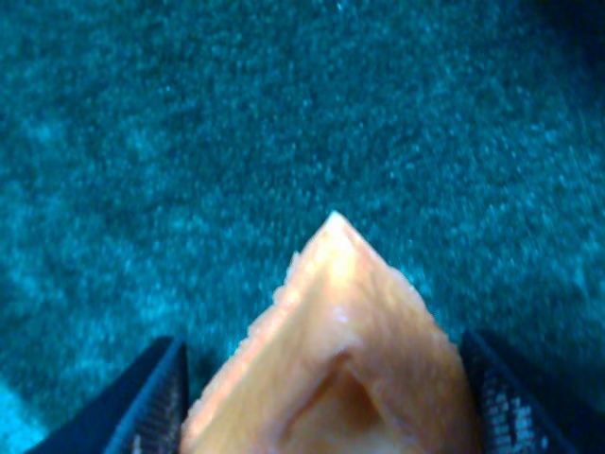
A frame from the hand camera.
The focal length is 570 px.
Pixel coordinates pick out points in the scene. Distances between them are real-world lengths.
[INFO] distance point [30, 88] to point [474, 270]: 12 cm
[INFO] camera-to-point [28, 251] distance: 15 cm
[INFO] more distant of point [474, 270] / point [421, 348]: point [474, 270]
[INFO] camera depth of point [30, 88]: 14 cm
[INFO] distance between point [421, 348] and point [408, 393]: 1 cm
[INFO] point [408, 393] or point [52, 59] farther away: point [52, 59]
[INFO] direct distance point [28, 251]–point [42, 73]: 4 cm
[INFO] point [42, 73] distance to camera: 14 cm
